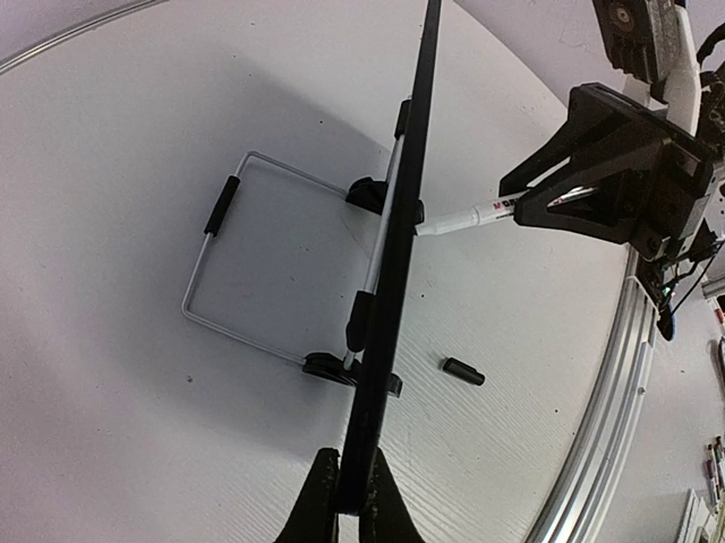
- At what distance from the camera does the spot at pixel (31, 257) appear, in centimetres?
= 22.2
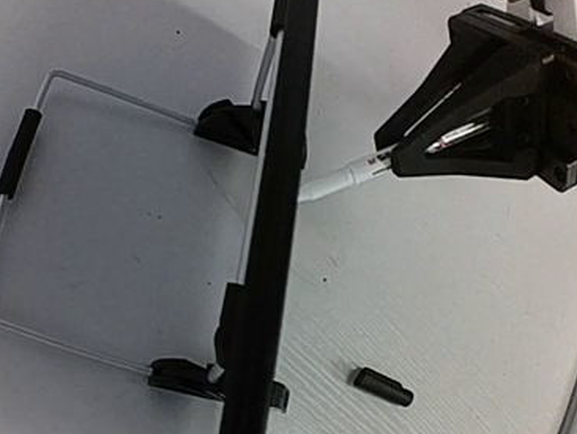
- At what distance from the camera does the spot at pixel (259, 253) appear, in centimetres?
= 7.3
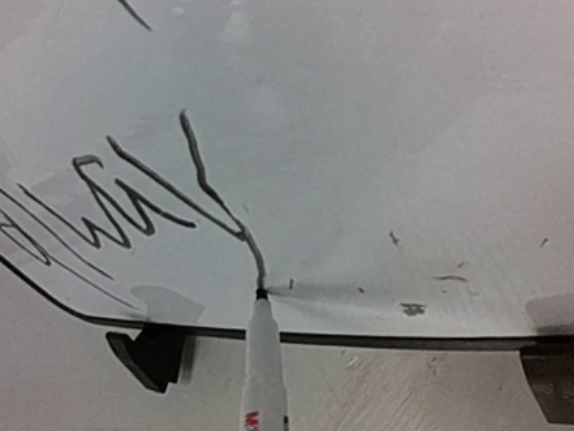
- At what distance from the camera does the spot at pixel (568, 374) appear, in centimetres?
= 10.3
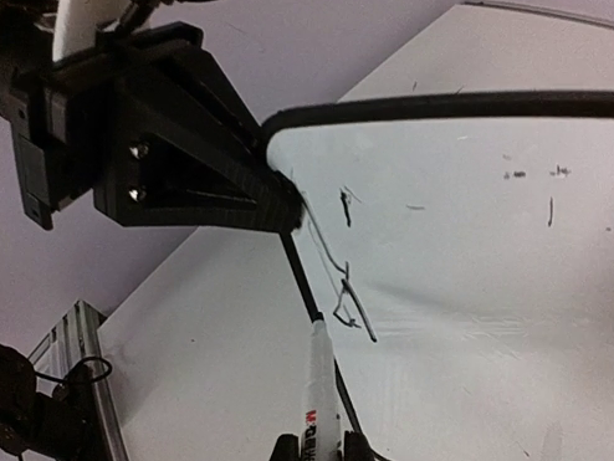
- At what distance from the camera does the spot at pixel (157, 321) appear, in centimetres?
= 46.6
